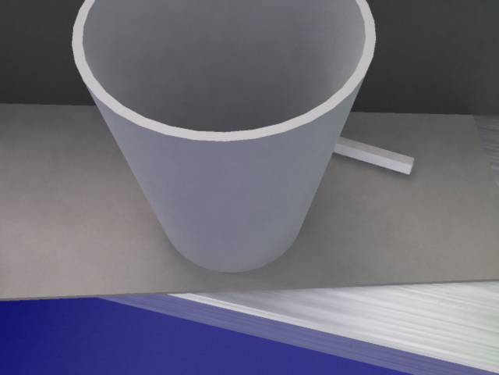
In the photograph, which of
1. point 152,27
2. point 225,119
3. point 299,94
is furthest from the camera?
point 225,119

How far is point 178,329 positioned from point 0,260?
0.914 meters

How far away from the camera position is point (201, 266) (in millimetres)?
243

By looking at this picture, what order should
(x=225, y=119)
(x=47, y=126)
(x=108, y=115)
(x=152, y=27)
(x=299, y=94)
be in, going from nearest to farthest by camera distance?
1. (x=108, y=115)
2. (x=152, y=27)
3. (x=299, y=94)
4. (x=225, y=119)
5. (x=47, y=126)

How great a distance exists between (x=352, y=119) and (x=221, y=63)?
85mm

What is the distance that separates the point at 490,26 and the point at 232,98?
0.375ft

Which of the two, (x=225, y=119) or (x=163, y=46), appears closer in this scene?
(x=163, y=46)

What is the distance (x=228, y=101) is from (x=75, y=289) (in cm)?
10.2

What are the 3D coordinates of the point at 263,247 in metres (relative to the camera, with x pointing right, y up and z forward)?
(0.006, -0.023, 0.223)

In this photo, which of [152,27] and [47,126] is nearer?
[152,27]

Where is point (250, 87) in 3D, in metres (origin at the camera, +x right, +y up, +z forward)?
(0.001, 0.042, 0.244)

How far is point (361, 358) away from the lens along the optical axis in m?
0.247

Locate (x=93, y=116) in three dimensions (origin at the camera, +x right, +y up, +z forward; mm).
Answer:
(-79, 36, 292)

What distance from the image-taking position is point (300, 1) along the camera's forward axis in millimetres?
205

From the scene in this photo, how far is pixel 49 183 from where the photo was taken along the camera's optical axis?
26.8 centimetres

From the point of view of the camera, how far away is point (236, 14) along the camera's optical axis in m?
0.219

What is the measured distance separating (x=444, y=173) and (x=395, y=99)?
0.144 feet

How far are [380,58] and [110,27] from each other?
12.8cm

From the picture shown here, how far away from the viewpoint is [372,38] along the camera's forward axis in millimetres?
171

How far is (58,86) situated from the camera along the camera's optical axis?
0.285 m

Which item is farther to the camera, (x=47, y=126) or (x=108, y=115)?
(x=47, y=126)

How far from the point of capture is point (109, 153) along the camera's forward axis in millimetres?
278

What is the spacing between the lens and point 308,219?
0.844 ft
